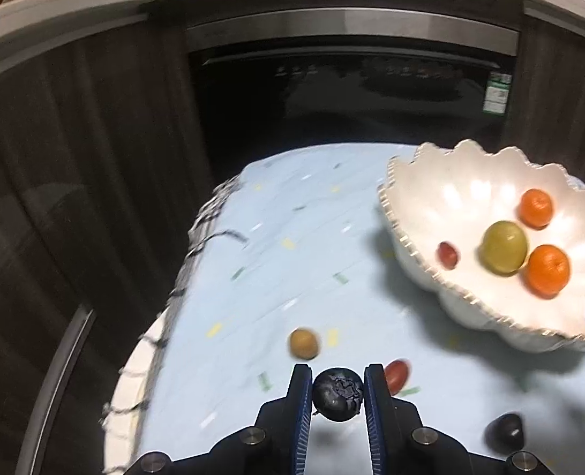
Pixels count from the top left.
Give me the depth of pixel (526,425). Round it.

That's 16 cm.

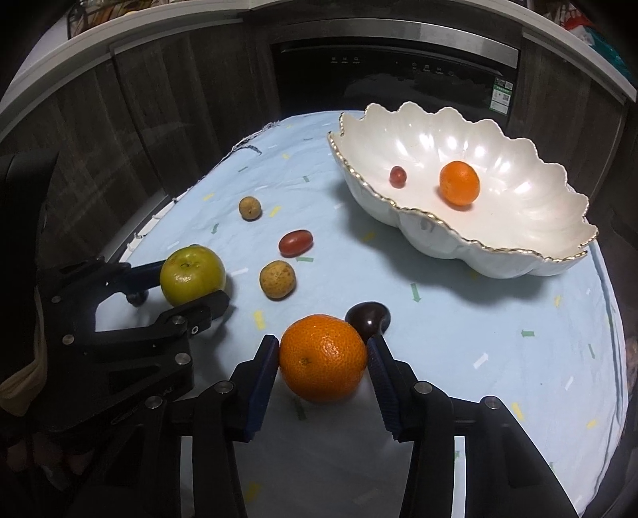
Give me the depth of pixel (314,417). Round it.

That's 12 cm.

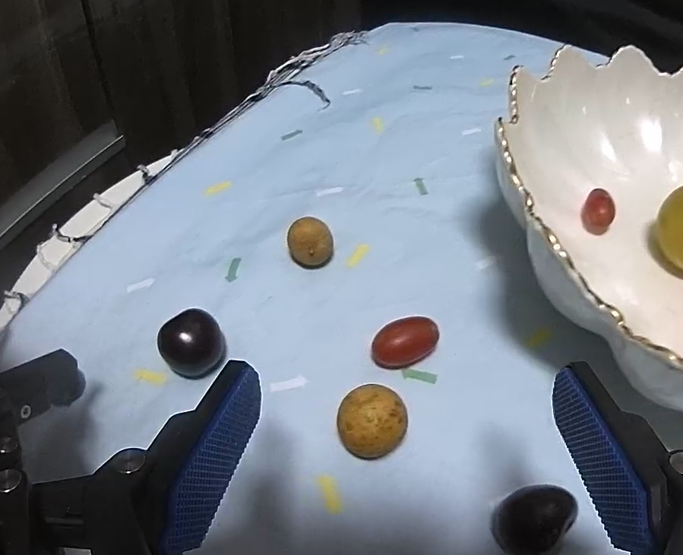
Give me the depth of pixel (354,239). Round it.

That's 24 cm.

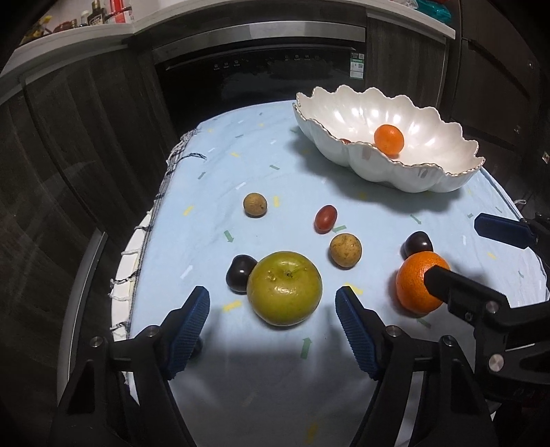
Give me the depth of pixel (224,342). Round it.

That's 13 cm.

